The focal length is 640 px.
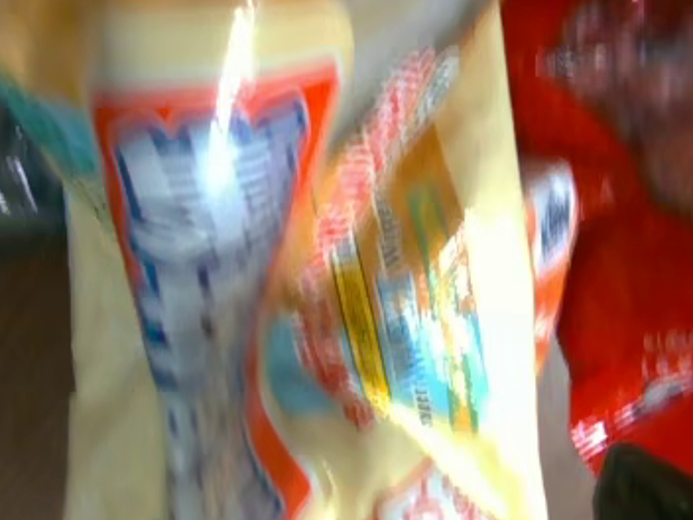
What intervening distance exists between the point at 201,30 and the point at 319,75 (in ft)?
0.064

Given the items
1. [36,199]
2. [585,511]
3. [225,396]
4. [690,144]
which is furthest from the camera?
[585,511]

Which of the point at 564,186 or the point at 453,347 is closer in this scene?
the point at 453,347

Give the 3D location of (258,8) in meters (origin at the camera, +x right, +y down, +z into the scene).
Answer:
(-0.011, -0.032, 0.079)

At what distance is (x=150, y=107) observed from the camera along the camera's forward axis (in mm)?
77

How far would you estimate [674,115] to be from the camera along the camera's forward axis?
0.544ft

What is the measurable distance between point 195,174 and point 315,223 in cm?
3.5

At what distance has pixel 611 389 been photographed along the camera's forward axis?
0.581 ft

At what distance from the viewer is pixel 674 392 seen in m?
0.175

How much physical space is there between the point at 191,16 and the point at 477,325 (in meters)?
0.085

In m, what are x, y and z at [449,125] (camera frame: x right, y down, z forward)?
(0.019, -0.026, 0.123)

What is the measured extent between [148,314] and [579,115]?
0.423 feet

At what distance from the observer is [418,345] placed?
0.128 metres

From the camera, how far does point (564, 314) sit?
184mm

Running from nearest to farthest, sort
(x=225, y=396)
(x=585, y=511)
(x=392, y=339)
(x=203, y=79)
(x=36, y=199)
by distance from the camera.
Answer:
(x=203, y=79) < (x=225, y=396) < (x=392, y=339) < (x=36, y=199) < (x=585, y=511)

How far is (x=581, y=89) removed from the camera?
16.7 cm

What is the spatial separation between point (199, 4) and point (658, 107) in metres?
0.132

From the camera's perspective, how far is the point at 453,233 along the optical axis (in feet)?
0.417

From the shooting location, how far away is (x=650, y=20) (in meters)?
0.161

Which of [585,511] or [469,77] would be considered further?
[585,511]

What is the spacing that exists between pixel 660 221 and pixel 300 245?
0.109 meters

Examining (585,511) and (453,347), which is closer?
(453,347)

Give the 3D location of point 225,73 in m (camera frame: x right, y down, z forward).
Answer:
(-0.015, -0.023, 0.079)
